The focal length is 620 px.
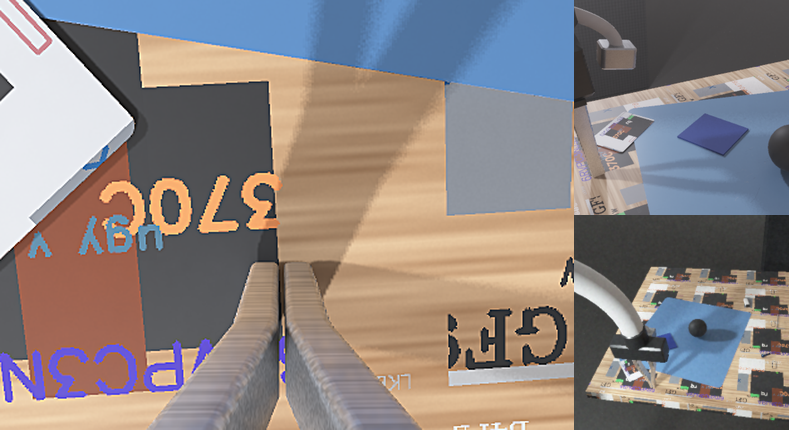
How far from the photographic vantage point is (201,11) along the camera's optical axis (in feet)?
0.415

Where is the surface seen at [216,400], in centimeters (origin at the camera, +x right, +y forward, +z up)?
(-0.9, 7.8, -2.4)

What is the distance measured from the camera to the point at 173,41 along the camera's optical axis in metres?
0.127

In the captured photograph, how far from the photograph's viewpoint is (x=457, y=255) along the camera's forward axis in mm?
137

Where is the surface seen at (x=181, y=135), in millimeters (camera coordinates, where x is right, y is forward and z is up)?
(-22, 130, 16)

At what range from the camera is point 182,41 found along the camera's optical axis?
128 mm

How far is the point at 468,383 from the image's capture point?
0.141m

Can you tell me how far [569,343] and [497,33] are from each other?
70 millimetres

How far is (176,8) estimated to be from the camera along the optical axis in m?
0.126

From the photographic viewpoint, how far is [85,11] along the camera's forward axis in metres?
0.125

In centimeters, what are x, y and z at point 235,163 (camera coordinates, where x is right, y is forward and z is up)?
(-1.1, 13.1, 1.1)

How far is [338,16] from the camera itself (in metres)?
0.128

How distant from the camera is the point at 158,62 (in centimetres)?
12.8
